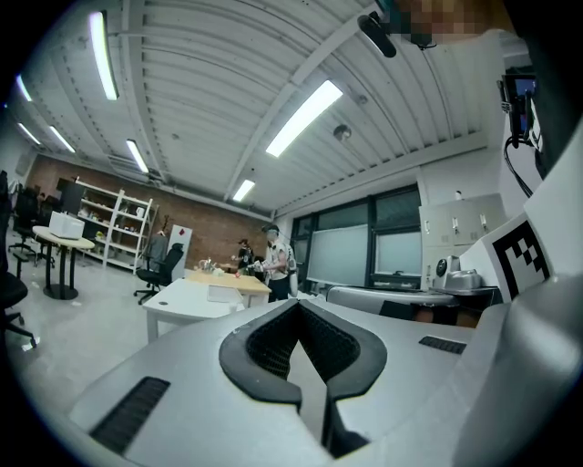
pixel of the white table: x=181, y=300
